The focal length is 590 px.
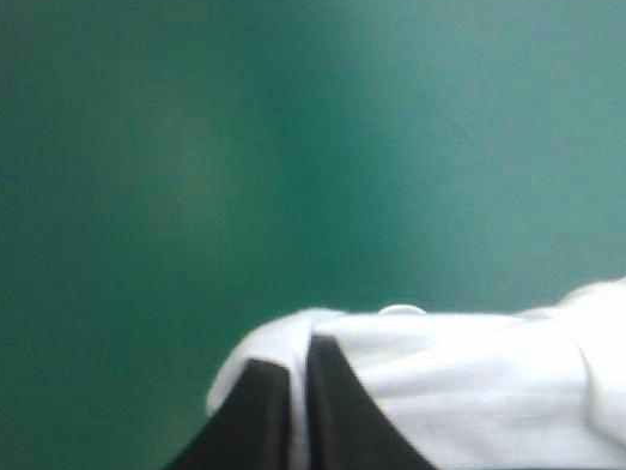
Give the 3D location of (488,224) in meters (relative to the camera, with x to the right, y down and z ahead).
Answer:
(0.113, -0.007, 0.386)

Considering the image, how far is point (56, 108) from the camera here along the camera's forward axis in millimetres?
511

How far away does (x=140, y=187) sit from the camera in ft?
1.530

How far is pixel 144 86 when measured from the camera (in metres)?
0.492

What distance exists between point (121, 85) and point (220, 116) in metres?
0.102

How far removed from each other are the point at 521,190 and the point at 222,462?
0.349 meters

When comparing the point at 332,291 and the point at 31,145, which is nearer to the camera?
the point at 332,291

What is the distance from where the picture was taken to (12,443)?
43.8 centimetres

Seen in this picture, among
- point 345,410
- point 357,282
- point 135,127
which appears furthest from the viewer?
point 135,127

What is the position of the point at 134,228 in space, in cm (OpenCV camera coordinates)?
(-13.9, -0.5, 45.8)

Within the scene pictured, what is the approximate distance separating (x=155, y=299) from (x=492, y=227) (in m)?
0.244

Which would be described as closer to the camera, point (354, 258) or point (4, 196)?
point (354, 258)

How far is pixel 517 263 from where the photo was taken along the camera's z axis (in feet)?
1.228

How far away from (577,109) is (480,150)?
65 mm

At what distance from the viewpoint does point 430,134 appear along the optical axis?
0.413 meters

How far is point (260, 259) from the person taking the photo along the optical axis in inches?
16.61

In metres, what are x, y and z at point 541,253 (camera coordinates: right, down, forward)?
(0.141, 0.011, 0.372)

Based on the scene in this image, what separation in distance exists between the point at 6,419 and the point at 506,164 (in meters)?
0.405

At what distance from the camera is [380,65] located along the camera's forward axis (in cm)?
43.9

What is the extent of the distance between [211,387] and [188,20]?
0.993ft

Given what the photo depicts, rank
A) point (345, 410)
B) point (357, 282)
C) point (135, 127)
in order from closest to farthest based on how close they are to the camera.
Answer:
point (345, 410) < point (357, 282) < point (135, 127)

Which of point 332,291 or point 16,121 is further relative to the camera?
point 16,121

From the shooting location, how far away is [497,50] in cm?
41.7
